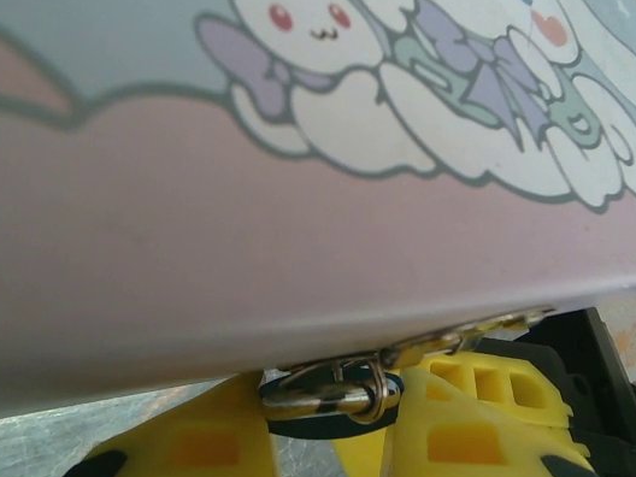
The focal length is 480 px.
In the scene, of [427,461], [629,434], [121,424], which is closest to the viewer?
[427,461]

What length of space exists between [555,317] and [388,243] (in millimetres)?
144

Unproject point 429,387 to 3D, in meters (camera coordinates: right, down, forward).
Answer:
(0.020, 0.026, 0.083)

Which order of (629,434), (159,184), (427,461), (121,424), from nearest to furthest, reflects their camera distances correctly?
(159,184)
(427,461)
(629,434)
(121,424)

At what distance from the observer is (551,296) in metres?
0.067

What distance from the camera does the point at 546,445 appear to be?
0.066m

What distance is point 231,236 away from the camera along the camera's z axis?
4.5cm

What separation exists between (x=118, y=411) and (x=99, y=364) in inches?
5.74

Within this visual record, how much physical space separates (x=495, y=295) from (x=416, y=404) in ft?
0.090

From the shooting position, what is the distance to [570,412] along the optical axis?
0.137 metres

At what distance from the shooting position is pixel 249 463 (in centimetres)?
6.3

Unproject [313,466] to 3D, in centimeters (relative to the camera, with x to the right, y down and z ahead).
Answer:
(-0.2, 11.9, 24.9)

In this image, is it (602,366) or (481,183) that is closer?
(481,183)

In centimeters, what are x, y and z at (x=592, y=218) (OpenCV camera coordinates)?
(4.4, -0.3, 7.6)

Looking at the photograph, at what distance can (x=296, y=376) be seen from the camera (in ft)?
0.240

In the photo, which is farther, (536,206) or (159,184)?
(536,206)

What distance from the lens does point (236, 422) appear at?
0.073 m

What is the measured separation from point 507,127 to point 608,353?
0.123 m

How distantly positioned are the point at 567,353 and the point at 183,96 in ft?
0.528

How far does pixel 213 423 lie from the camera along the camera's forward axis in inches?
2.87

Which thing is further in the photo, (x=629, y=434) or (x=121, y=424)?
(x=121, y=424)

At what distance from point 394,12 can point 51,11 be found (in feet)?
0.147

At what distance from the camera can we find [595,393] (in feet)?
0.489
